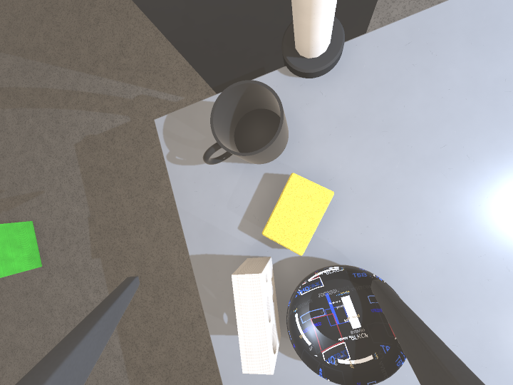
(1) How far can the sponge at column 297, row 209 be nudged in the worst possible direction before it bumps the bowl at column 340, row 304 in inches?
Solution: about 1.0 in
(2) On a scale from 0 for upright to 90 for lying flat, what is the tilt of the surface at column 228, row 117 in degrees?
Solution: about 1 deg
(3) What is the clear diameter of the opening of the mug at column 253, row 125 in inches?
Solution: about 3.4 in
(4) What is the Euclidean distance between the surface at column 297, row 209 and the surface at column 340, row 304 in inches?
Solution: about 6.1 in
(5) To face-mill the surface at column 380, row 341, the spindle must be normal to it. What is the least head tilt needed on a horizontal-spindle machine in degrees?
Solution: about 51 deg
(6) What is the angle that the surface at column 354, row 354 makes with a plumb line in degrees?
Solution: about 52 deg
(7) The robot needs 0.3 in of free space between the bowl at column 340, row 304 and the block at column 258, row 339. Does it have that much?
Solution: yes
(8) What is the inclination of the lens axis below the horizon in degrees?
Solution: about 78 deg
